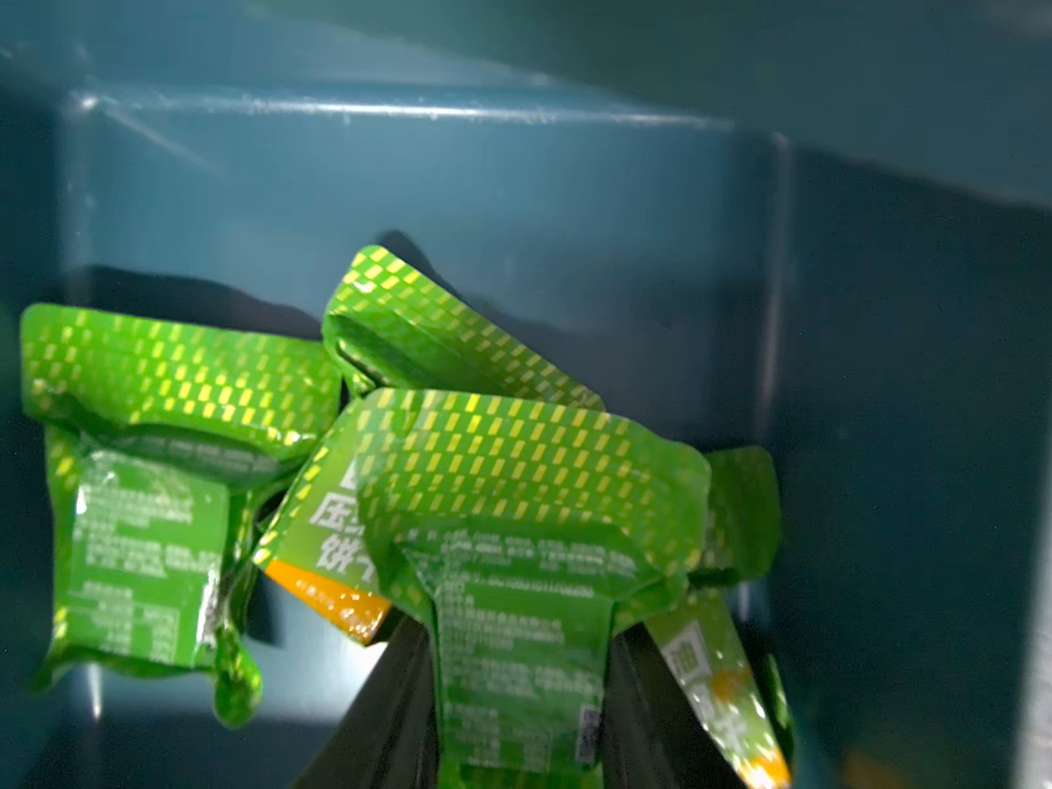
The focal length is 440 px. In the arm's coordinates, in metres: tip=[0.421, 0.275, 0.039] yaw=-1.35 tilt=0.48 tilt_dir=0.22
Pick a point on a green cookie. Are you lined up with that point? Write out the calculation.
Green cookie: at (520, 547)
Going straight down, the gripper lands at: (517, 634)
Offset right in the picture ~ 0.000 m
Offset up in the picture ~ 0.025 m
Picture right, in the arm's axes = (cos(yaw), sin(yaw)) = (cos(-1.35), sin(-1.35)) = (0.219, -0.976)
Picture up, in the arm's axes = (-sin(yaw), cos(yaw)) = (0.976, 0.219)
Move = offset right * picture right + offset up * picture up = 0.000 * (0.219, -0.976) + 0.025 * (0.976, 0.219) = (0.024, 0.005) m
New position = tip + move = (0.421, 0.275) + (0.024, 0.005) = (0.445, 0.280) m
Length of the move = sqrt(0.024**2 + 0.005**2) = 0.025 m
Lined up (within 0.02 m)? 0.025 >= 0.02, so no
